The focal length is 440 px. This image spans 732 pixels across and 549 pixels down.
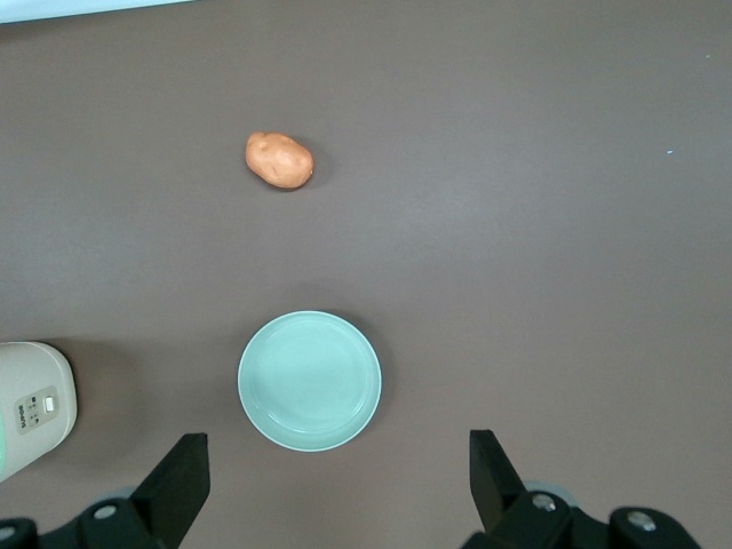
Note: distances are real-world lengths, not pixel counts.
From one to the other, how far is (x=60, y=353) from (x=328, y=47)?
573 millimetres

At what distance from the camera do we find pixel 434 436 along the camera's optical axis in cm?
63.9

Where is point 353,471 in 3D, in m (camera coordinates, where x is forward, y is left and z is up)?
(0.641, 0.025, -0.287)

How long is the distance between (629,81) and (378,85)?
1.160ft

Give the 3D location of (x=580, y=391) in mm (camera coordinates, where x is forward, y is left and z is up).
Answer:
(635, -303, -169)

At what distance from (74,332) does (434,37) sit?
663mm

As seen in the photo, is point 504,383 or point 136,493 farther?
point 504,383

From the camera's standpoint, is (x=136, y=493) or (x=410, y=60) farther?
(x=410, y=60)

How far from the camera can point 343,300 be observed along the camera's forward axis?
24.76 inches

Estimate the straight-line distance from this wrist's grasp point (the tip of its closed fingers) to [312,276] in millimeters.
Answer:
481

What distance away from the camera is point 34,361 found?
0.568m

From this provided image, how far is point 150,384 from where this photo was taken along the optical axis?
0.635 metres

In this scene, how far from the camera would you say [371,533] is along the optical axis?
2.118 feet

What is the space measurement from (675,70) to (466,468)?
0.639 metres

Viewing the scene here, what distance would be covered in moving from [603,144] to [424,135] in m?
0.253

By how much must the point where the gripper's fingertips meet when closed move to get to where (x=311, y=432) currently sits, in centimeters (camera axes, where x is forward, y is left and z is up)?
(47.5, 7.5, -17.2)

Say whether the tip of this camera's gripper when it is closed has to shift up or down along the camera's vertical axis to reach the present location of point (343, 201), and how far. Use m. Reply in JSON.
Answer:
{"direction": "up", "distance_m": 0.157}

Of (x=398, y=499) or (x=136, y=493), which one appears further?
(x=398, y=499)

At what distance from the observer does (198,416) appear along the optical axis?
63.7cm

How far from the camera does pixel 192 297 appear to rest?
63.0 cm

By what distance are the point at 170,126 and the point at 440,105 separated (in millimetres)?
381

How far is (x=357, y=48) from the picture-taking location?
612 millimetres

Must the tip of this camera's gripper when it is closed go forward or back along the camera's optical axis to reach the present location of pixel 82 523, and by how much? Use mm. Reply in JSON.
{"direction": "back", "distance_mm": 64}

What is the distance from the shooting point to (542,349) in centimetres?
63.2

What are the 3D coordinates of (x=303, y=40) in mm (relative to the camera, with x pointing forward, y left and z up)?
(611, 94, 328)
